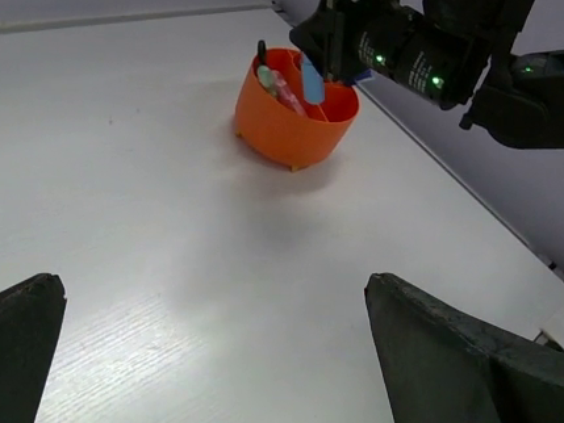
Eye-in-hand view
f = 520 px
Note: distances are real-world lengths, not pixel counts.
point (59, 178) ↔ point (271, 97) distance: 25 cm
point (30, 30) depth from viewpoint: 66 cm
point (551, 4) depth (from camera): 73 cm
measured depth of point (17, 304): 12 cm
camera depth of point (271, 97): 60 cm
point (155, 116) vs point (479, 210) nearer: point (155, 116)
